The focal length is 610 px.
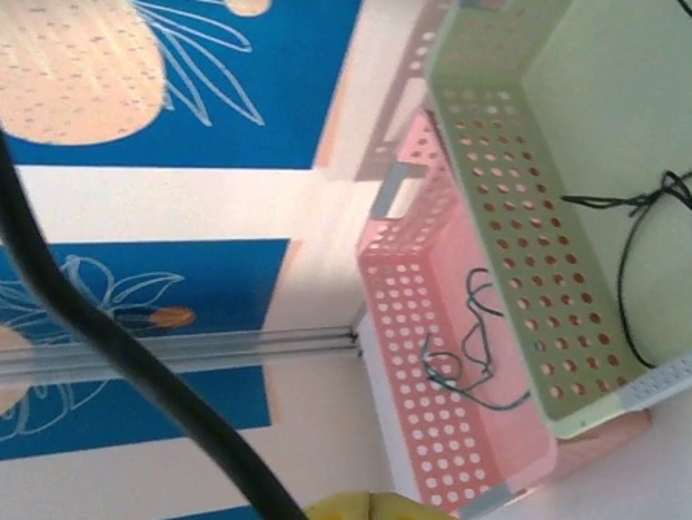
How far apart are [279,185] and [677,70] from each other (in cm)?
39.6

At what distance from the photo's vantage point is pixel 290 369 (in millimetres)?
942

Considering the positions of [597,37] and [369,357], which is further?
[369,357]

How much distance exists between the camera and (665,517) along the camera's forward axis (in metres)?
0.357

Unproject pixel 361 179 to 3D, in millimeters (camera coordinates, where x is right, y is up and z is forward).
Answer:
(17, 85, 660)

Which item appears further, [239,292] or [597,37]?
[239,292]

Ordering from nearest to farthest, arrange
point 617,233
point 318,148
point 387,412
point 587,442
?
1. point 587,442
2. point 617,233
3. point 318,148
4. point 387,412

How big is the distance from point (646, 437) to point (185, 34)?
43.0 centimetres

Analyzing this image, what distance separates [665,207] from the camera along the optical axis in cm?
35.2

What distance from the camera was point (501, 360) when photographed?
520 mm

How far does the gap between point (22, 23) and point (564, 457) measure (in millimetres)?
456

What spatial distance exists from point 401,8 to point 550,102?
5.49 inches

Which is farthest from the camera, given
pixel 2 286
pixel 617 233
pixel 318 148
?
pixel 2 286

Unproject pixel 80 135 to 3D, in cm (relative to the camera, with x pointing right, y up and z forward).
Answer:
(-22.6, 10.6, 53.0)

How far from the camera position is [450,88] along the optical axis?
46.4 centimetres

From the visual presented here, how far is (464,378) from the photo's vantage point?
0.570 meters

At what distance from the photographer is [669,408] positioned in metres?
0.353

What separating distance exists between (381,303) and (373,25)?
25.5cm

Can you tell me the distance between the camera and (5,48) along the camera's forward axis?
44.9 centimetres

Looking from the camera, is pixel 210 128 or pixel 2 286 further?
pixel 2 286

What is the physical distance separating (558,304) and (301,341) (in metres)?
0.616

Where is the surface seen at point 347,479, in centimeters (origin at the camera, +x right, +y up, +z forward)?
(0.3, -32.2, 87.1)

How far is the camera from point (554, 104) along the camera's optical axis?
44.9cm
